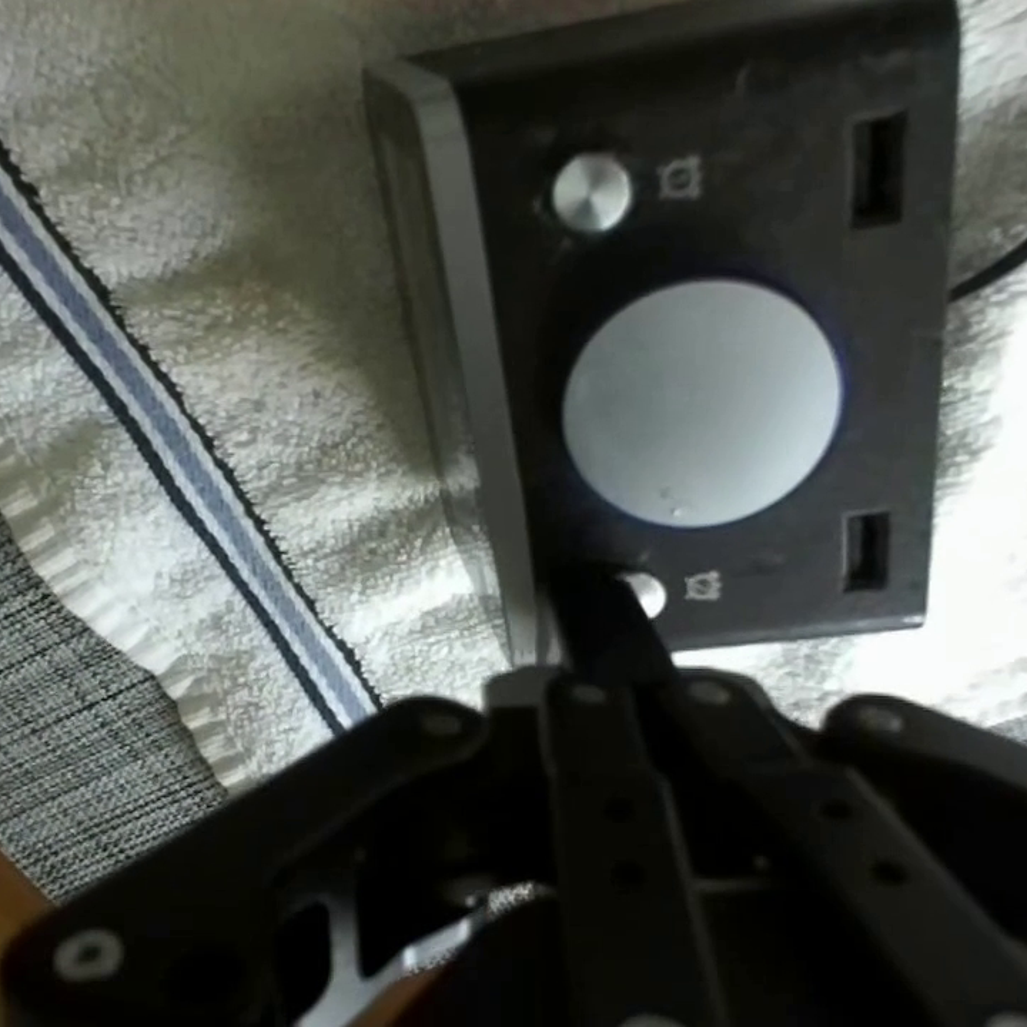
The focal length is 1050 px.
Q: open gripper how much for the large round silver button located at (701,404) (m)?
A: 0.038
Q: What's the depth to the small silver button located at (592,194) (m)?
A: 0.138
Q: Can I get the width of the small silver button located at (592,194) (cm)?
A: 1.1
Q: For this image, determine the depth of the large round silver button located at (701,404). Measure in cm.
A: 14.9
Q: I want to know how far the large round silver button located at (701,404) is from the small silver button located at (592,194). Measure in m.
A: 0.033
